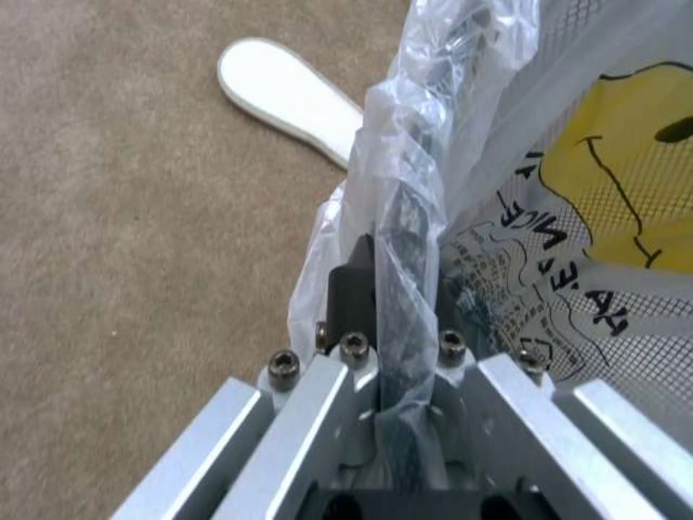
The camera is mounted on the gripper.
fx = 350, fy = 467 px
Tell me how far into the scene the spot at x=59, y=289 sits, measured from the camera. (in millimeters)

Roughly 377 mm.

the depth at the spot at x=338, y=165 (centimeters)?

The spot at x=338, y=165 sits about 52.1 cm away.

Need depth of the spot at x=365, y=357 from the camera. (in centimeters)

The depth is 9.8 cm.

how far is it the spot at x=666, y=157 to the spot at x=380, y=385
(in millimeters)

My estimate is 178 mm.

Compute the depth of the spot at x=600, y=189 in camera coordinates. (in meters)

Approximately 0.198 m.

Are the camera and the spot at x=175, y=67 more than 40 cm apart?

Yes

